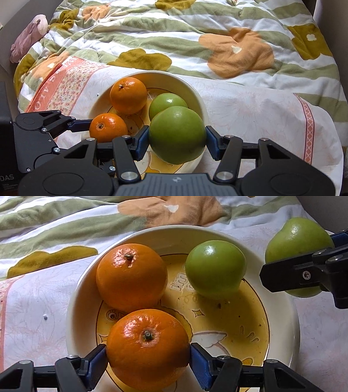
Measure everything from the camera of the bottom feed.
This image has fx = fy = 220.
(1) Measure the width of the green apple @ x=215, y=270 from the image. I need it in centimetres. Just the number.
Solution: 5.2
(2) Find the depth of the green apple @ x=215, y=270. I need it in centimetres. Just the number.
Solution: 17.3
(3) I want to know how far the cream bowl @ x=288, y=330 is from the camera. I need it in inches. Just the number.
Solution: 6.4
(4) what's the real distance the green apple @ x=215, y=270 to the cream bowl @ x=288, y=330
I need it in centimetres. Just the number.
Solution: 8.6
